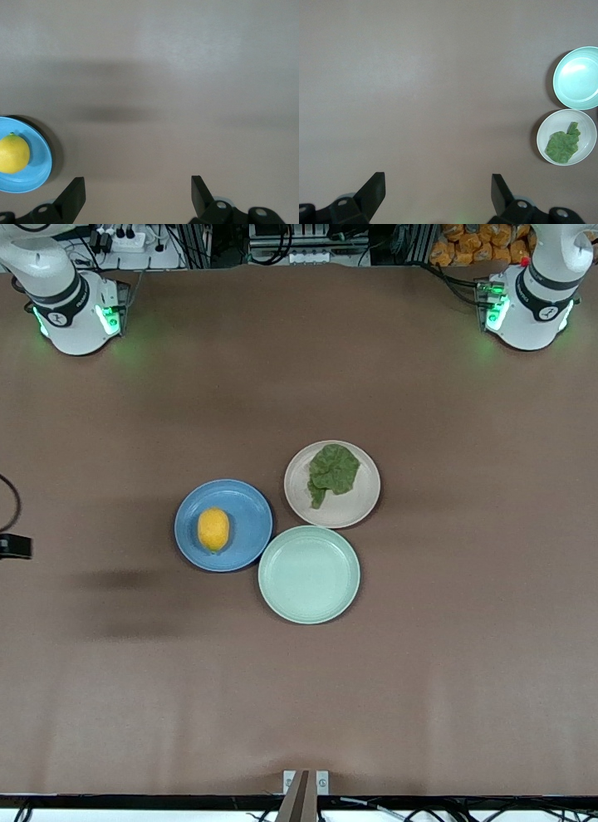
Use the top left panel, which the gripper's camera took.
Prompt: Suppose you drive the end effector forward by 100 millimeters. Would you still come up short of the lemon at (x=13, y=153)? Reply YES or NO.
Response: YES.

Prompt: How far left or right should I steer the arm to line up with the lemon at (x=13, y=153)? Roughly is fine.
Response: Left by 28 centimeters.

